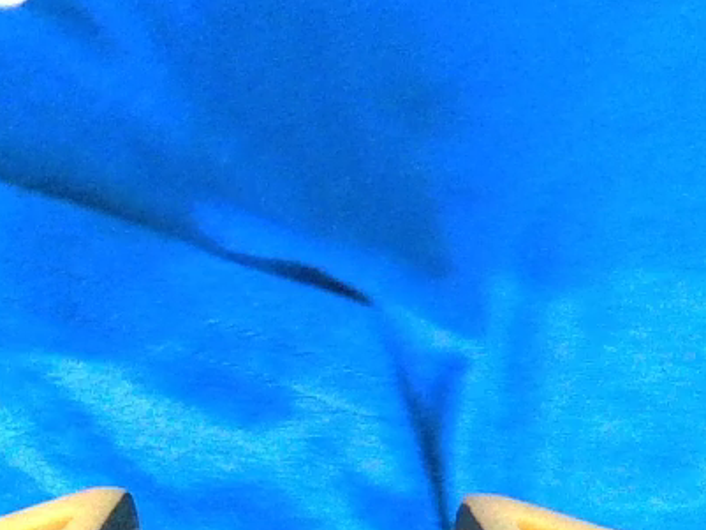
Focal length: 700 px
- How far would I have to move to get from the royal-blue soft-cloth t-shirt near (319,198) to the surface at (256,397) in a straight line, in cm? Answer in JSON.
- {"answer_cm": 4.0}
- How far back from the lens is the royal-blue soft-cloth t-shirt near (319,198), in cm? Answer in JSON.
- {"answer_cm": 12.9}
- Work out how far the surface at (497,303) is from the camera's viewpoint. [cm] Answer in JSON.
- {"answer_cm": 13.1}
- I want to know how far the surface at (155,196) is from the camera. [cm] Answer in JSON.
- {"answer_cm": 13.1}
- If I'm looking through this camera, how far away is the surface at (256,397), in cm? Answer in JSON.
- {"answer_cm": 13.3}
